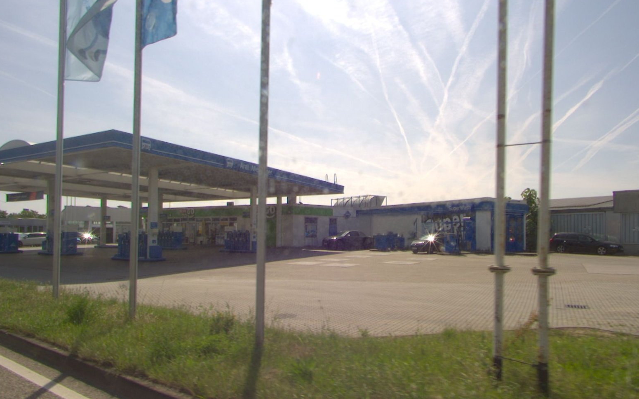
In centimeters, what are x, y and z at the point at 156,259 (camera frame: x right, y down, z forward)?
(-897, 322, 2237)

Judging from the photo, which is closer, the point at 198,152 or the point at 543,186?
the point at 543,186

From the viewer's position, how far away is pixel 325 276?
15.1 m

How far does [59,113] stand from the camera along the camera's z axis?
7490mm

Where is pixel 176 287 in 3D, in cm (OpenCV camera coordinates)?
(-424, 250, 1196)

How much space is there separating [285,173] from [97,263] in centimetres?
1243

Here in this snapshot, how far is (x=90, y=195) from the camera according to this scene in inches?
1619

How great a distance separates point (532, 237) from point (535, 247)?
142 centimetres

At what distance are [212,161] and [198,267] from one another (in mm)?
5917

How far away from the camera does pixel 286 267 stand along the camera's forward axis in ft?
60.4

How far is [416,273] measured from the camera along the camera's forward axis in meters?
16.4

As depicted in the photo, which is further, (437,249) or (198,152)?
(437,249)

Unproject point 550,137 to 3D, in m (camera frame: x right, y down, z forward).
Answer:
(1.89, -0.48, 3.30)

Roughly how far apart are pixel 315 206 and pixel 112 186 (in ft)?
56.3

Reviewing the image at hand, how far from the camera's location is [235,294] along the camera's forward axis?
10629mm

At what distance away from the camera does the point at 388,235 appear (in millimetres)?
33537

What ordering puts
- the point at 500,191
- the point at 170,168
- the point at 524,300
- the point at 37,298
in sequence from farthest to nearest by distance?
the point at 170,168 > the point at 524,300 > the point at 37,298 > the point at 500,191

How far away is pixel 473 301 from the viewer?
10367mm

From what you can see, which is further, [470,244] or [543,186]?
[470,244]

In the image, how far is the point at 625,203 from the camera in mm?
29039

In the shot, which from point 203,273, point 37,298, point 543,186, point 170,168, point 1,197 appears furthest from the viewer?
point 1,197

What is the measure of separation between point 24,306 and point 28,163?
2210 centimetres

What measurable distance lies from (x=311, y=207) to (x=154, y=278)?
2388 centimetres
